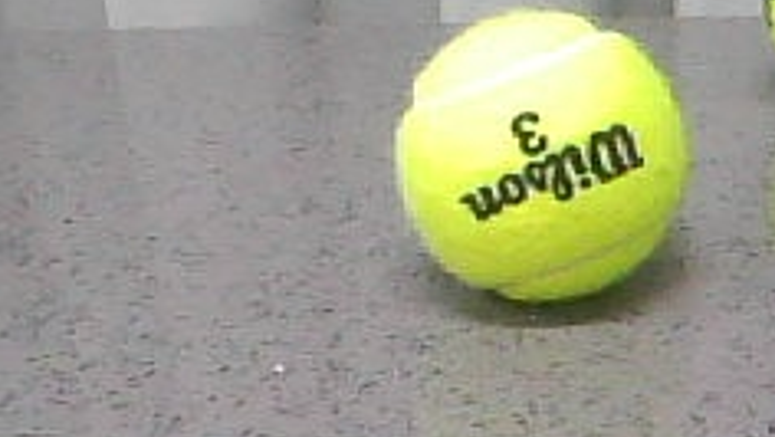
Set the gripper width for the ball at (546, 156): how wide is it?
66 millimetres.

